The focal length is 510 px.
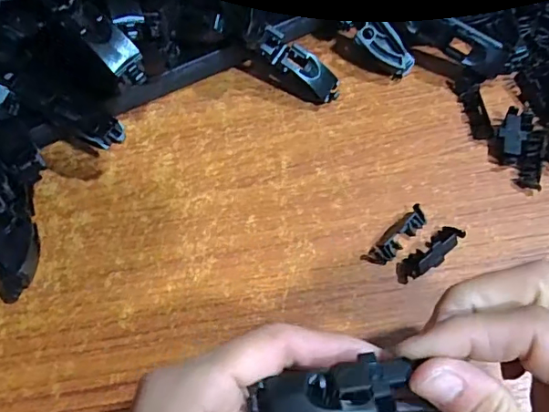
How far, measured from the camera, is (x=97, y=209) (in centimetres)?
27.9

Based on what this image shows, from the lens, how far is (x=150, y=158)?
293 millimetres

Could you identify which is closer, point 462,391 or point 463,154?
point 462,391

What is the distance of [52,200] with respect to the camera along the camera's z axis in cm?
28.2

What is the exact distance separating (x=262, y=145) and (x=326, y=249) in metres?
0.073

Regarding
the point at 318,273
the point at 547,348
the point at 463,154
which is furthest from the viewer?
the point at 463,154

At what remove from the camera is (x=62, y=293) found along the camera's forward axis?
0.257 meters

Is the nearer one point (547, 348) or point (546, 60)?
point (547, 348)

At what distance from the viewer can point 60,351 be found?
0.802 feet

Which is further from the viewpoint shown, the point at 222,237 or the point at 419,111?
the point at 419,111

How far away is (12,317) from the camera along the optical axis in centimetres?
25.3

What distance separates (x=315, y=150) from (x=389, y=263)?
7.8 cm

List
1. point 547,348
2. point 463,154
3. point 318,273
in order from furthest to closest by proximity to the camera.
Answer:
point 463,154, point 318,273, point 547,348

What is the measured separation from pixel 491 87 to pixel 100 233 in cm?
24.0

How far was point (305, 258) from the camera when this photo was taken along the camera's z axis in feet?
0.857

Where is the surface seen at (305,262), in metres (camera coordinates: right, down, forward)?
(0.016, 0.029, 0.260)

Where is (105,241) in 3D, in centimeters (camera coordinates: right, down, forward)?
(-8.9, 1.9, 27.0)

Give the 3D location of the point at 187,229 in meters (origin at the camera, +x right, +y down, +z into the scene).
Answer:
(-0.046, 0.012, 0.271)

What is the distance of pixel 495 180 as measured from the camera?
276mm

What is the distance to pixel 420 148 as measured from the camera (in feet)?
0.946

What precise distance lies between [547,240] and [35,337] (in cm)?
25.9

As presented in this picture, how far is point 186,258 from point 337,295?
0.079 meters
